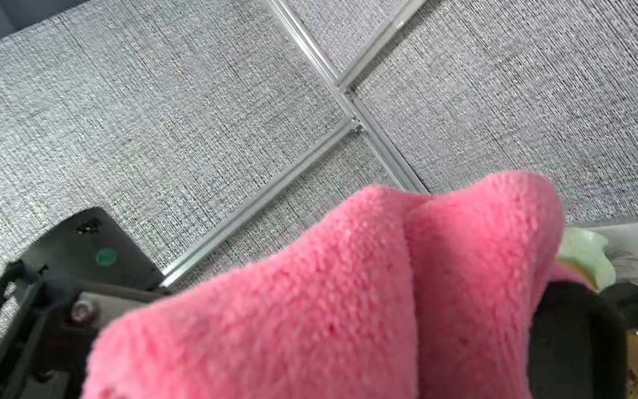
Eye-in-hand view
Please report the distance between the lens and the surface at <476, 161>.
77.3 cm
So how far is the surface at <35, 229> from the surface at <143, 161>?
20.3 cm
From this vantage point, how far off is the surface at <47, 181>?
73.3 cm
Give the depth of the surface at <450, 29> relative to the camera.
62.2 cm
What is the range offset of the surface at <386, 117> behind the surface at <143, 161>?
12.1 cm
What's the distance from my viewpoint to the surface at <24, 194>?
72.1 cm
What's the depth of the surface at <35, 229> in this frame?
72.1 cm
